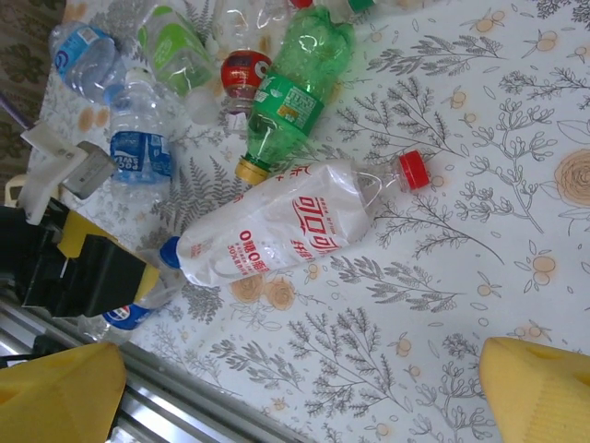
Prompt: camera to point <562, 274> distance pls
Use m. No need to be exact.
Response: I'd estimate 0.24 m.

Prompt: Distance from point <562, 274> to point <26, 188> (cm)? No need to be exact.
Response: Roughly 41 cm in a straight line.

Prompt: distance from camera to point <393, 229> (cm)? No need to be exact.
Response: About 30 cm from the camera.

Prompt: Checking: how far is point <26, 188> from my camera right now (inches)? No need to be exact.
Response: Around 11 in.

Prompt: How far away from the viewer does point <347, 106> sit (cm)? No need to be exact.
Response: That's 33 cm.

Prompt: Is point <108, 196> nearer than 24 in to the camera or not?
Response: Yep

